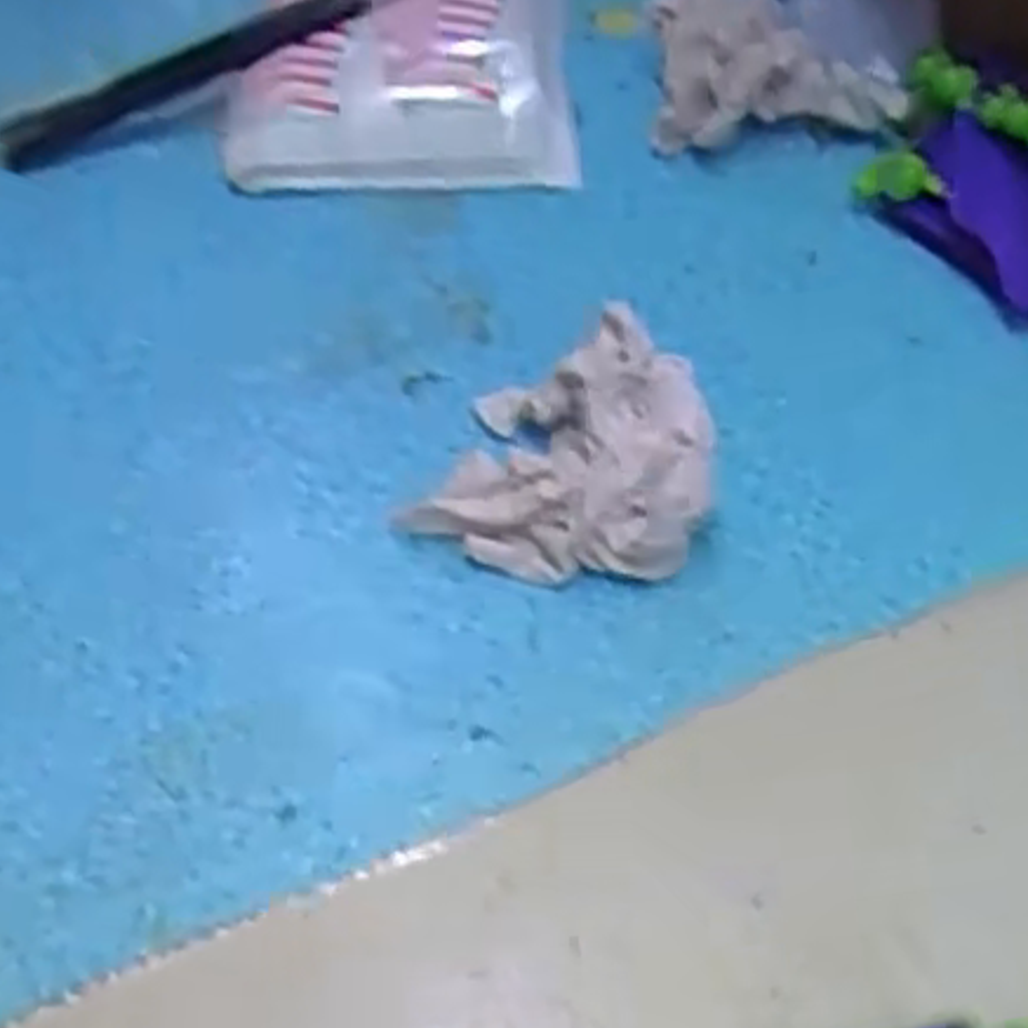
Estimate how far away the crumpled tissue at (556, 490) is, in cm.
36.6
